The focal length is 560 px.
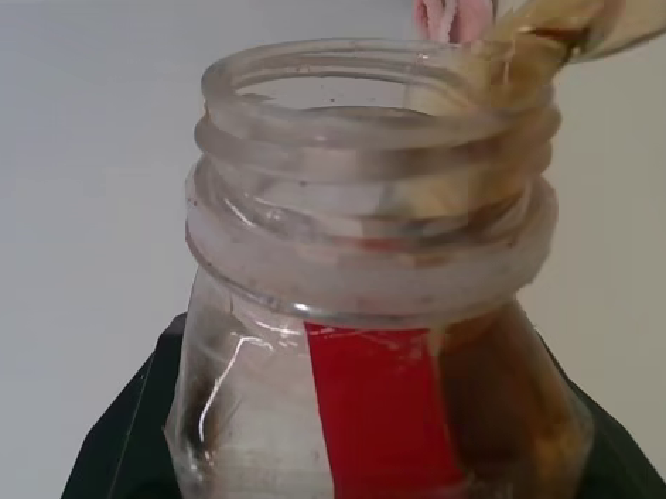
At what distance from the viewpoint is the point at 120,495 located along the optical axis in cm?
5.8

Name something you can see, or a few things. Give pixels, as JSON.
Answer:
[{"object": "red label strip", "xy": [385, 436]}]

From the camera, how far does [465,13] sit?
55.8cm

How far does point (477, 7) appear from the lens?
556 millimetres

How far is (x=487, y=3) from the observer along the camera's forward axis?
0.55 metres

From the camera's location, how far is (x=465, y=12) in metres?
0.56
